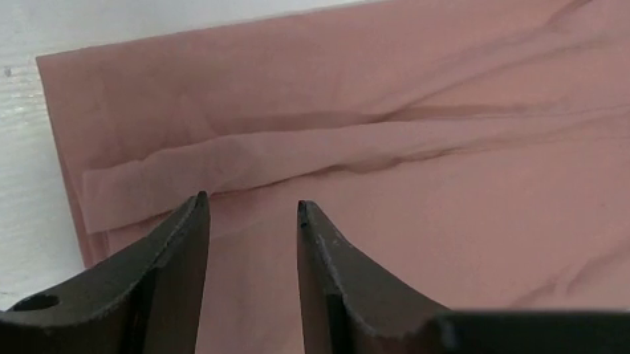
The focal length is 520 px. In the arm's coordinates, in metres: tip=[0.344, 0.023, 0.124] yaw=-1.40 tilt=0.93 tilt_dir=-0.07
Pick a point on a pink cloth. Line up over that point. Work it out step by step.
Pink cloth: pixel (496, 138)
Going straight down, the gripper lands at: (200, 189)
Error right in the image ≈ 0.179 m
Error up in the image ≈ 0.028 m
Image right, in the arm's axes = (cos(yaw), sin(yaw)) = (cos(-1.40), sin(-1.40)) = (0.170, -0.985)
Image up, in the arm's axes = (-sin(yaw), cos(yaw)) = (0.985, 0.170)
Move = error right × image right + error up × image up = 0.179 × (0.170, -0.985) + 0.028 × (0.985, 0.170) = (0.058, -0.172) m
Goal = tip + move = (0.344, 0.023) + (0.058, -0.172) = (0.402, -0.149) m
Length of the move = √(0.058² + (-0.172)²) = 0.182 m
Lined up already (within 0.02 m)? 0.182 ≥ 0.02, so no
